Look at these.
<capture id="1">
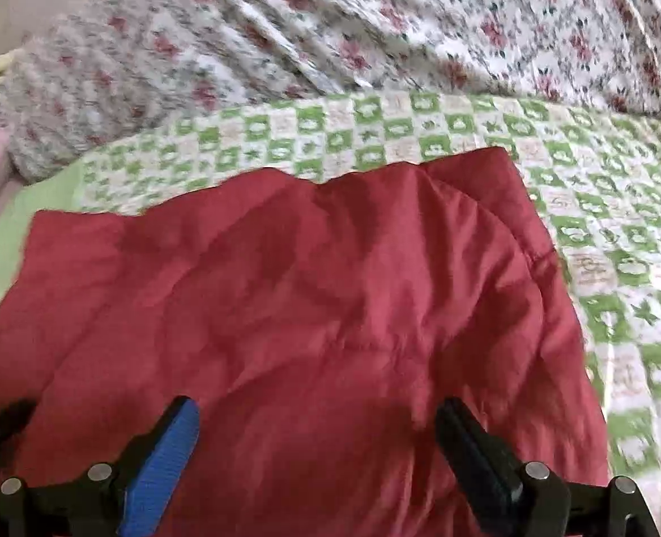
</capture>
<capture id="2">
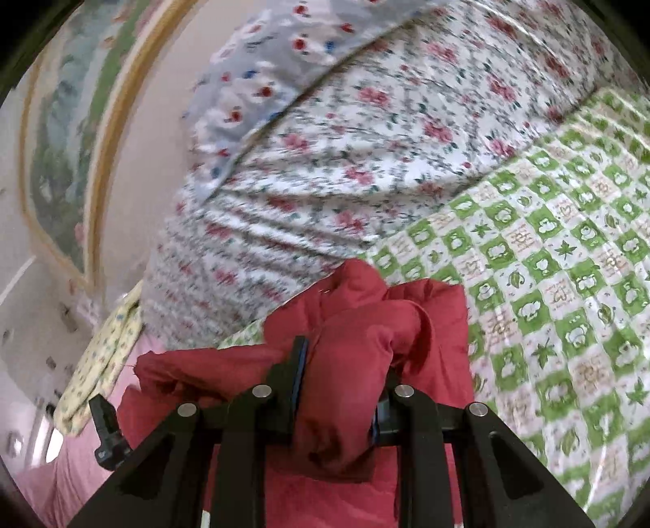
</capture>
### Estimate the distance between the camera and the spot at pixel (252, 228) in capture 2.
about 43.0 cm

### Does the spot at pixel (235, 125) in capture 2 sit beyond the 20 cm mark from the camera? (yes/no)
yes

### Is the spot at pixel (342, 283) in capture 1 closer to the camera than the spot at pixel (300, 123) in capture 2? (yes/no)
yes

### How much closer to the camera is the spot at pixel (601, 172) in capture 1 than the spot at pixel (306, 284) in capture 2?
19.4 cm

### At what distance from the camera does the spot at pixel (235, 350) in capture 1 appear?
about 13.4 cm

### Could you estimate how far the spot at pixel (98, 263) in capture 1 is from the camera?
about 23.0 cm

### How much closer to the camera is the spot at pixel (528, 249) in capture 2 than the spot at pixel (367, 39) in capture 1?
18.4 cm

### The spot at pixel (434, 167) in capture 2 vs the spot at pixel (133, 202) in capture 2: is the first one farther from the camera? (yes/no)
no

